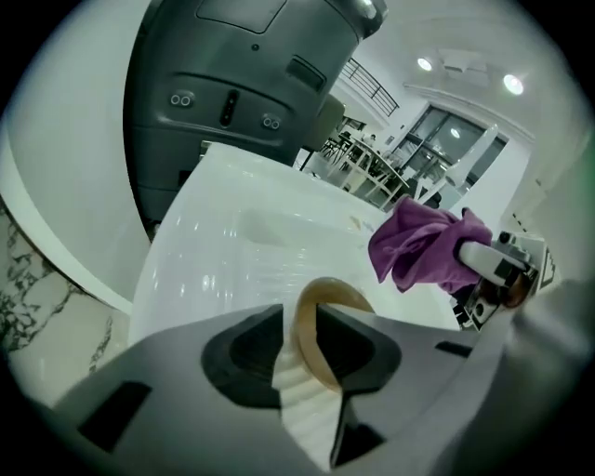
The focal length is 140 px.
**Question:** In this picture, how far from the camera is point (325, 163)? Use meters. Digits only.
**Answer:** 2.675

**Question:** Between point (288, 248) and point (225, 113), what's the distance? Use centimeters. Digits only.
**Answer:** 34.9

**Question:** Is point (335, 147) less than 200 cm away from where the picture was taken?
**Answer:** No.

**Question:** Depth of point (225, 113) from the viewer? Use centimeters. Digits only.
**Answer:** 24.4

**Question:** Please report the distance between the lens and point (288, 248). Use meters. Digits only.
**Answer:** 0.176

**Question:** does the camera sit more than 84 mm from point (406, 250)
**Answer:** Yes.

